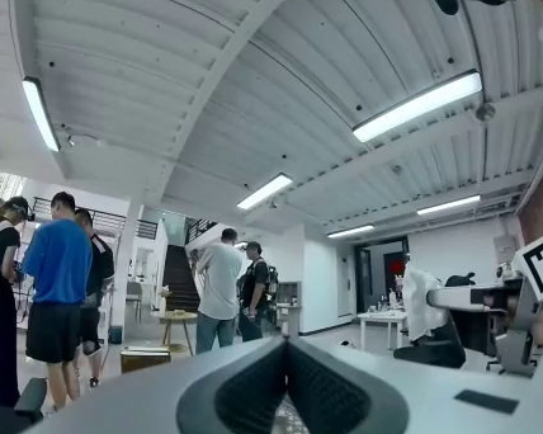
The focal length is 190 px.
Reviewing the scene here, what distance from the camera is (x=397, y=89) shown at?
151.2 cm

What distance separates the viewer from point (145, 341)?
259.4 centimetres

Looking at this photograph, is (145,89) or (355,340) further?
(355,340)

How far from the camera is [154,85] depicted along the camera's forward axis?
5.278 feet

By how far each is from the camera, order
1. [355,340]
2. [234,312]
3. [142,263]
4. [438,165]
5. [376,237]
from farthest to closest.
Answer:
1. [142,263]
2. [376,237]
3. [355,340]
4. [438,165]
5. [234,312]

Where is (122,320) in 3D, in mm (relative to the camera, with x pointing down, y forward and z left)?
(1672, 2545, 2598)

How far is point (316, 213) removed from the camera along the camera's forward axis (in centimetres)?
443.3

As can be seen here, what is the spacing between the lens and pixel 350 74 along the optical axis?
1.485 metres

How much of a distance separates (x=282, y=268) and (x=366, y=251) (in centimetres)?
275.7

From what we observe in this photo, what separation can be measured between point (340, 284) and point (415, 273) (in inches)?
214.62

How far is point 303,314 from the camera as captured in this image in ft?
13.071

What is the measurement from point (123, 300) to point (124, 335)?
27.58 inches

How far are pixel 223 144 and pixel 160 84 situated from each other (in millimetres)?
1039

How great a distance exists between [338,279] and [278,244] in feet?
6.537

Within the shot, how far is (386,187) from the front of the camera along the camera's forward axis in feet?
10.409

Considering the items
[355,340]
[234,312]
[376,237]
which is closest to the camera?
[234,312]

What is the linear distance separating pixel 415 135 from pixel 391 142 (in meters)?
0.313

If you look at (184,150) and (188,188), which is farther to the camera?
(188,188)

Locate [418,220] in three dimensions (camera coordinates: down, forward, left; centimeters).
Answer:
(-1.7, 410.8, -370.1)

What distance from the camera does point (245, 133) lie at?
228.7 cm

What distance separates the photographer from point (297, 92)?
1.733m

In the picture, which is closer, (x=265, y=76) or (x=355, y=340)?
(x=265, y=76)

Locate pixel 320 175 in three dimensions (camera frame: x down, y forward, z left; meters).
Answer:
(-0.669, 2.993, -0.769)
